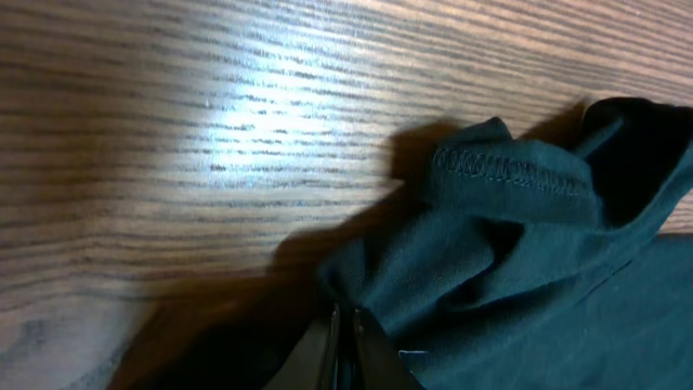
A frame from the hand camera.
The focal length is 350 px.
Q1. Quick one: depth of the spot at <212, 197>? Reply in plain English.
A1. I'd say 10 cm.

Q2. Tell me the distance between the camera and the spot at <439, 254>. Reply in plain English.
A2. Close to 12 cm.

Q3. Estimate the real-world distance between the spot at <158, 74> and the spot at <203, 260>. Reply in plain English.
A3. Looks like 5 cm.

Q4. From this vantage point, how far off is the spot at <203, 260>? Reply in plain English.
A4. Roughly 10 cm.

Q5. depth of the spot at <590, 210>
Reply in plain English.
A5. 13 cm or so.

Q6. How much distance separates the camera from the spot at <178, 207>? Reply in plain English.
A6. About 10 cm from the camera.

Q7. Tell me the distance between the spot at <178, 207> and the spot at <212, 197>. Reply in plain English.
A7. 1 cm

